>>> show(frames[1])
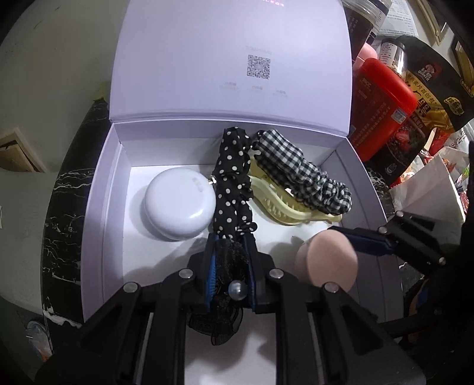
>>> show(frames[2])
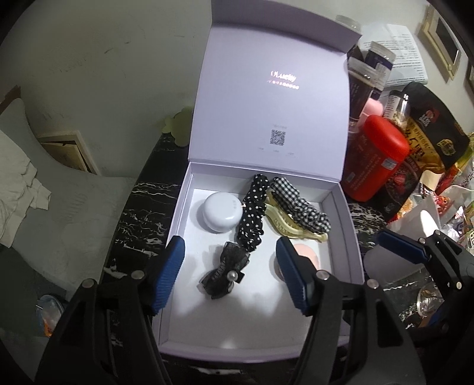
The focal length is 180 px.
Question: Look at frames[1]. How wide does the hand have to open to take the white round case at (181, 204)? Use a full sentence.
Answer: The white round case at (181, 204) has a width of 1.9 inches.

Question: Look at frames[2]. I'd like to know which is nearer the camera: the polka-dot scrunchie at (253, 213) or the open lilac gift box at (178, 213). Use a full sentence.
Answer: Measured from the camera, the closer of the polka-dot scrunchie at (253, 213) and the open lilac gift box at (178, 213) is the open lilac gift box.

